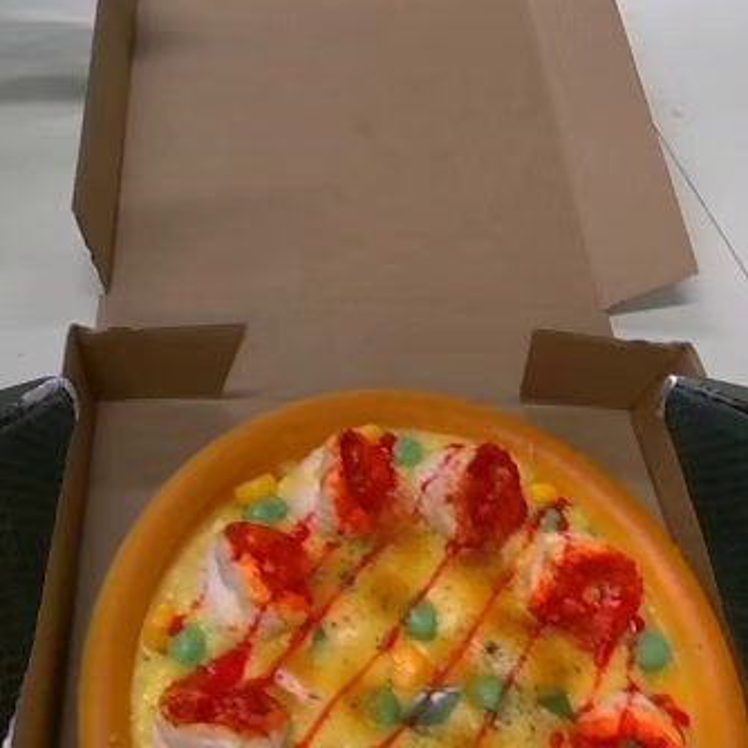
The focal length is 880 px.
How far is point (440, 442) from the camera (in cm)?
27.1
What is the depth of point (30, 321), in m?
0.323
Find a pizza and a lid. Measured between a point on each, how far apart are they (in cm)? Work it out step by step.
Pizza: at (401, 652), depth ≈ 22.8 cm
Lid: at (341, 122), depth ≈ 37.4 cm
Offset in the image plane ≈ 17.2 cm
Depth offset = 37.4 − 22.8 = 14.6 cm
Straight-line distance = √(offset in the image plane² + depth offset²) = √(17.2² + 14.6²) = 22.6 cm
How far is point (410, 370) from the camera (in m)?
0.310
